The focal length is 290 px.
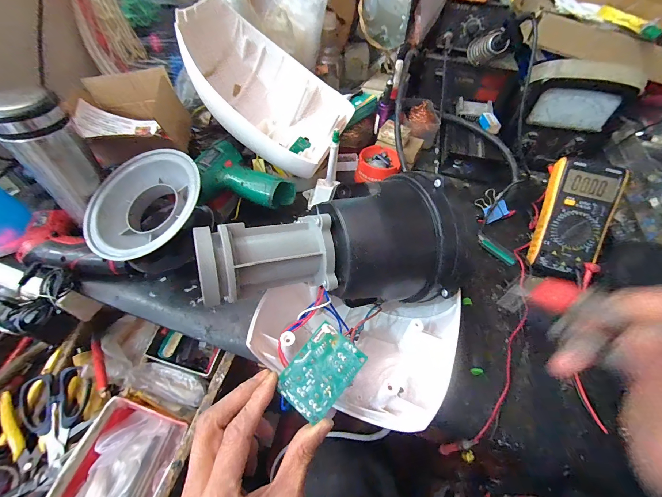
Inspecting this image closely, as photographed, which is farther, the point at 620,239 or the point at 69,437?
the point at 620,239

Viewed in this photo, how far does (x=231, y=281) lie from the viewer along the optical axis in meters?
0.229

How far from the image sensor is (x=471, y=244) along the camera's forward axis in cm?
27.5

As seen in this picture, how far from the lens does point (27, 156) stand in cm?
32.6

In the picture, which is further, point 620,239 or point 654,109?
point 654,109

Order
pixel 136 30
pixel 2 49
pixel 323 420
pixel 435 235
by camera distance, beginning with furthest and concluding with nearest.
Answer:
1. pixel 136 30
2. pixel 2 49
3. pixel 435 235
4. pixel 323 420

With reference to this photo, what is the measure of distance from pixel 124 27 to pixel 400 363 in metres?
0.682

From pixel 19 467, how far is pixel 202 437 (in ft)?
1.251

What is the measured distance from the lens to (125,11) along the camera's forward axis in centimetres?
47.9

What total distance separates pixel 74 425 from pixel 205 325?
261 mm

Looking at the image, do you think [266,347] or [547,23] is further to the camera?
[547,23]

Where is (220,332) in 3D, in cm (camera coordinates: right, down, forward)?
(-13.9, 10.6, 36.7)

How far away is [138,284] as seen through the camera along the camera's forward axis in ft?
1.324

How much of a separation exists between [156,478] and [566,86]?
0.864 m

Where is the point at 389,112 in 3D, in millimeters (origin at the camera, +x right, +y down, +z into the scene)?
(115, -266, 571)

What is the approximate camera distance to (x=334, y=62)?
0.595m

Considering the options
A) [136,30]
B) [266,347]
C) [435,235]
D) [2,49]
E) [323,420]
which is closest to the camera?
[323,420]

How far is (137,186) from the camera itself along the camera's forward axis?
39.1 centimetres

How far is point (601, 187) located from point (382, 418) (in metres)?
0.442

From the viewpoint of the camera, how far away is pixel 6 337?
43.0cm

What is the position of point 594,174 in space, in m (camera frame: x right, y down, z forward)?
(0.380, -0.107, 0.422)

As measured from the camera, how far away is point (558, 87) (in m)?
0.510

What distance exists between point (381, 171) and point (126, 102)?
42.5cm
